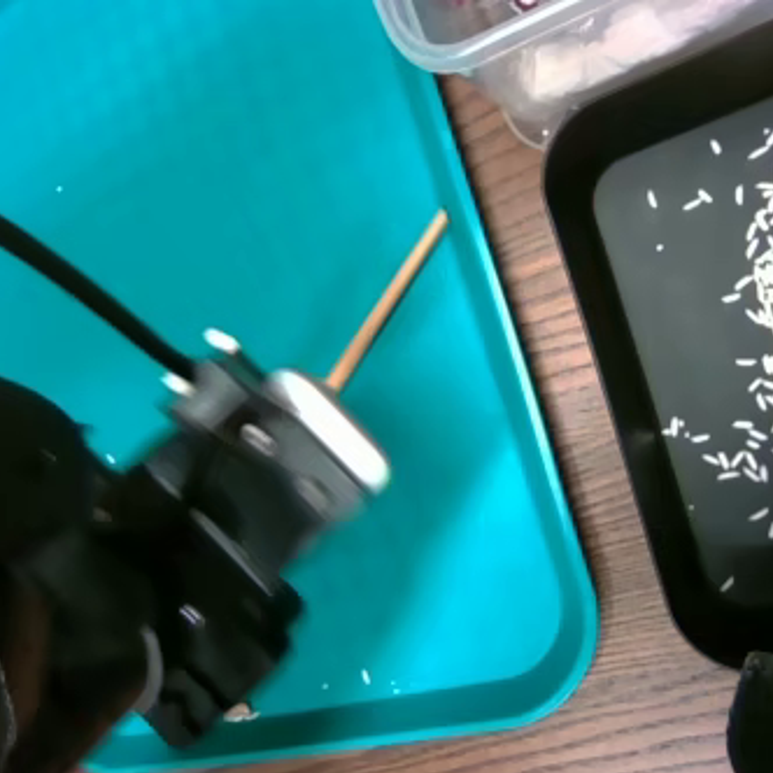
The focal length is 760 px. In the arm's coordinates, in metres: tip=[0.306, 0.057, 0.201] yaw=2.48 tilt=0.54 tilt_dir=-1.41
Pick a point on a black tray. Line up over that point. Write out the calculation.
Black tray: at (669, 350)
Spot straight below the gripper: (590, 472)
Offset right in the picture ≈ 0.026 m
Offset up in the picture ≈ 0.046 m
Picture right, in the arm's axes = (cos(yaw), sin(yaw)) = (cos(2.48), sin(2.48)) = (-0.789, 0.614)
Picture up, in the arm's axes = (-sin(yaw), cos(yaw)) = (-0.614, -0.789)
Move = offset right × picture right + offset up × picture up = 0.026 × (-0.789, 0.614) + 0.046 × (-0.614, -0.789) = (-0.049, -0.020) m
New position = tip + move = (0.306, 0.057) + (-0.049, -0.020) = (0.257, 0.037) m
Distance to move = √((-0.049)² + (-0.020)²) = 0.053 m
Lined up to begin with (within 0.02 m)? 0.053 ≥ 0.02, so no
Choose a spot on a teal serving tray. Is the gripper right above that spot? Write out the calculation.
Teal serving tray: at (203, 138)
Spot straight below the gripper: (590, 472)
Offset right in the picture ≈ -0.176 m
Offset up in the picture ≈ 0.143 m
Picture right, in the arm's axes = (cos(yaw), sin(yaw)) = (cos(2.48), sin(2.48)) = (-0.789, 0.614)
Picture up, in the arm's axes = (-sin(yaw), cos(yaw)) = (-0.614, -0.789)
Move = offset right × picture right + offset up × picture up = -0.176 × (-0.789, 0.614) + 0.143 × (-0.614, -0.789) = (0.051, -0.221) m
New position = tip + move = (0.306, 0.057) + (0.051, -0.221) = (0.357, -0.164) m
Distance to move = √(0.051² + (-0.221)²) = 0.227 m
Lined up (within 0.02 m)? 0.227 ≥ 0.02, so no
